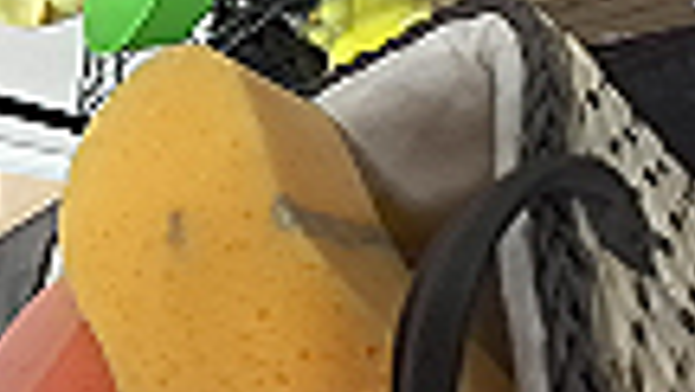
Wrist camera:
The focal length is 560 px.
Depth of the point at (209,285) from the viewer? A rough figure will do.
I'd say 149 millimetres.
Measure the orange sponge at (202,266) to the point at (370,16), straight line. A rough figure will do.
I get 658 millimetres.
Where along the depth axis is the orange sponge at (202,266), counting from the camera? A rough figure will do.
Its depth is about 150 millimetres.
